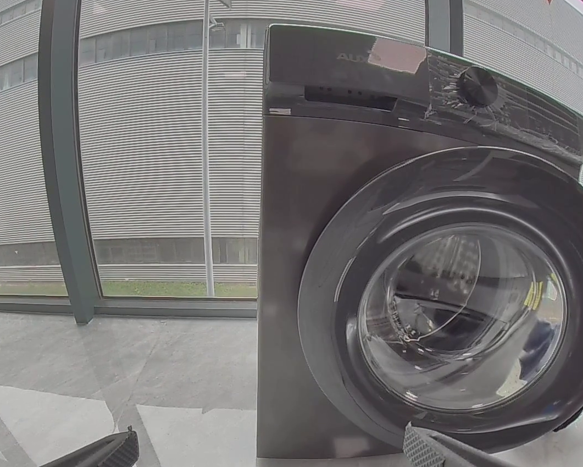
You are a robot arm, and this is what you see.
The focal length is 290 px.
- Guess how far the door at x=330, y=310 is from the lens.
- About 41.2 centimetres from the camera.
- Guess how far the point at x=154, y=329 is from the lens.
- About 105.9 centimetres from the camera.
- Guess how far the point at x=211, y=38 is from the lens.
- About 96.8 centimetres from the camera.
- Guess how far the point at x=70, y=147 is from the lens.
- About 95.1 centimetres from the camera.
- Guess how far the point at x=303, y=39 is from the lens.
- About 34.1 centimetres from the camera.
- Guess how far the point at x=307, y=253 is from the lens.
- About 41.5 centimetres from the camera.
